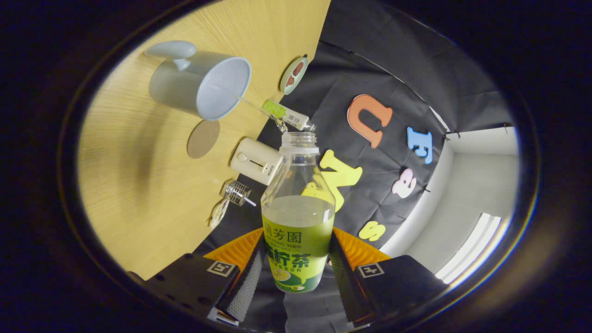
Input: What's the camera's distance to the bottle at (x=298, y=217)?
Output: 3.7 inches
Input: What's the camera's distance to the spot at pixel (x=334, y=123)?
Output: 28.8 inches
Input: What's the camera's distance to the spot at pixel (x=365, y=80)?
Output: 25.9 inches
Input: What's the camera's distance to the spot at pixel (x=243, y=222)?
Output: 32.4 inches
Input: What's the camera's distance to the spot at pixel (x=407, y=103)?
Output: 28.5 inches
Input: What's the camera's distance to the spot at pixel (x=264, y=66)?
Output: 9.7 inches
